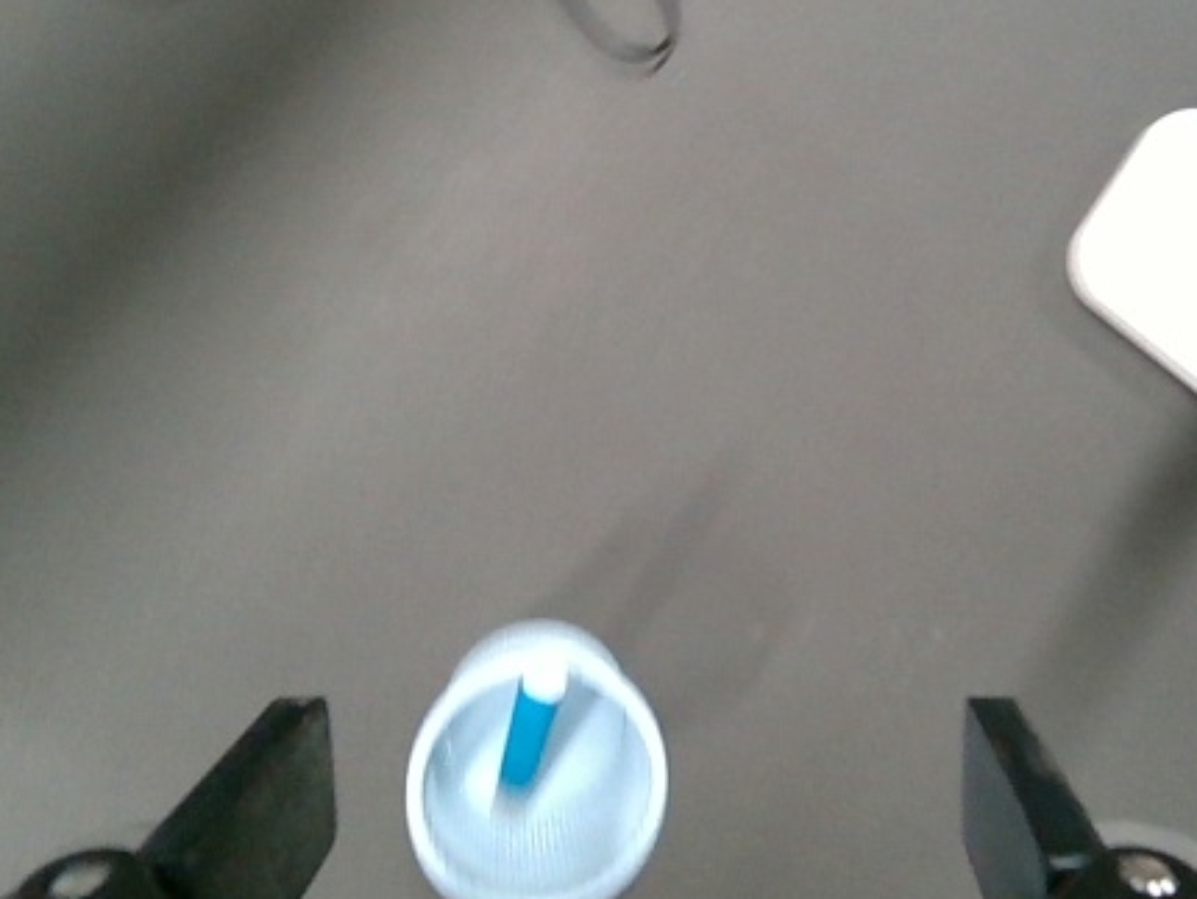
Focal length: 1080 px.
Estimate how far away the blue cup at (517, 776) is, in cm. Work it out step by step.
Actual size ≈ 9.1 cm
Endpoints: (407, 776), (666, 776)
Size in pixels = 666 - 407 = 259 px
Depth = focal length × actual size / size in pixels = 1080 × 9.1 / 259 = 37.9 cm
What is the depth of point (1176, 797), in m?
0.522
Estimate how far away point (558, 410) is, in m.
0.489
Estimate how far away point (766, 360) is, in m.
0.508
